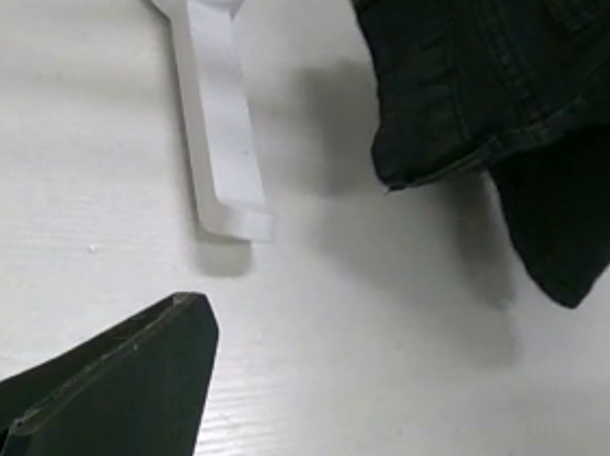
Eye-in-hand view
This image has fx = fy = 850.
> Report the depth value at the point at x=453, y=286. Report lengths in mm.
The depth is 489 mm.
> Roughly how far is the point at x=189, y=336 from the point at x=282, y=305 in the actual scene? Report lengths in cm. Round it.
It's about 29 cm.
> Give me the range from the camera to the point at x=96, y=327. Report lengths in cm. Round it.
38 cm from the camera.
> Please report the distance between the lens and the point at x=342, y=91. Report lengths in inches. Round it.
About 21 in from the camera.
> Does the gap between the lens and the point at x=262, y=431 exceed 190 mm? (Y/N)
Y
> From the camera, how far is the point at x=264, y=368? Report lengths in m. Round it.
Roughly 0.41 m.
